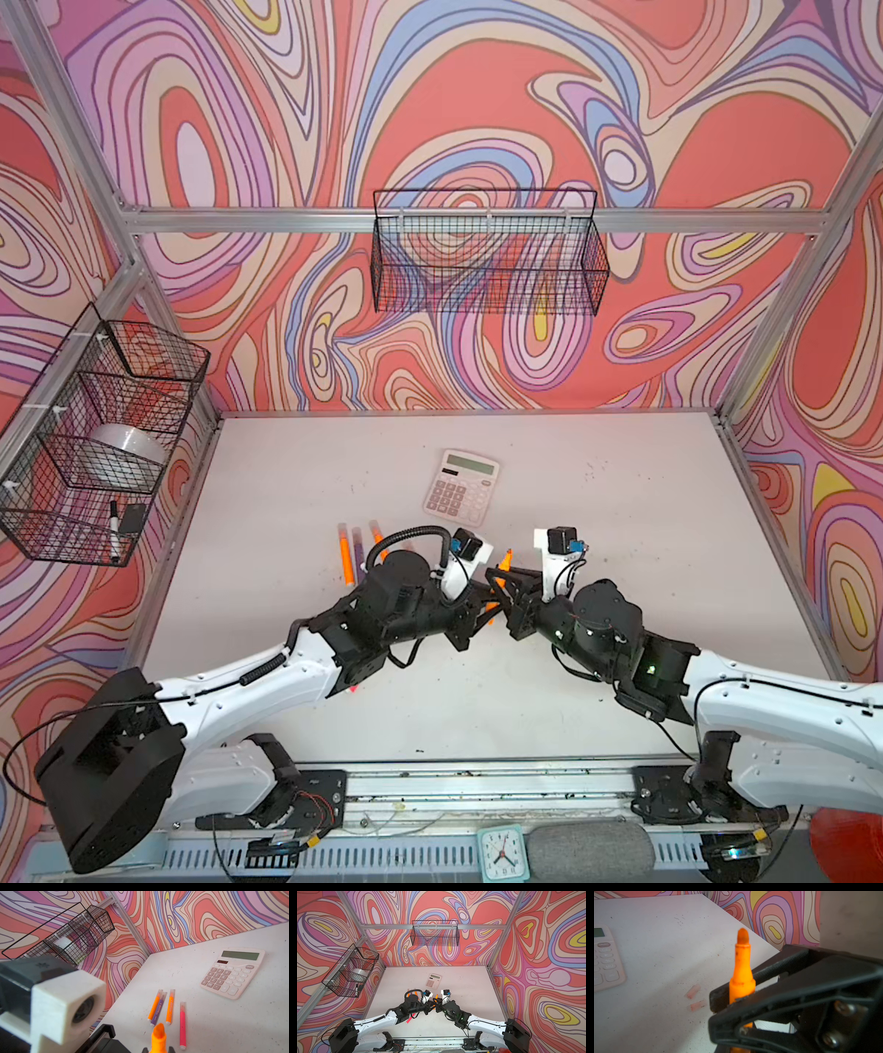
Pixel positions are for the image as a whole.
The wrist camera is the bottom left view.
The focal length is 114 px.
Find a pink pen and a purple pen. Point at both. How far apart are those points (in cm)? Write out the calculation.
Pink pen: pixel (182, 1026), depth ≈ 31.0 cm
Purple pen: pixel (158, 1008), depth ≈ 40.8 cm
Gap in the image plane ≈ 7.0 cm
Depth gap = 40.8 - 31.0 = 9.8 cm
Straight-line distance = √(gap in the image plane² + depth gap²) = √(7.0² + 9.8²) = 12.0 cm
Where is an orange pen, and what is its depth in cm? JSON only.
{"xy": [159, 1038], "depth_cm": 6.2}
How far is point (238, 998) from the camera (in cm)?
29.0
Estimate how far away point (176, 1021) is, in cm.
34.7
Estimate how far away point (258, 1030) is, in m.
0.229
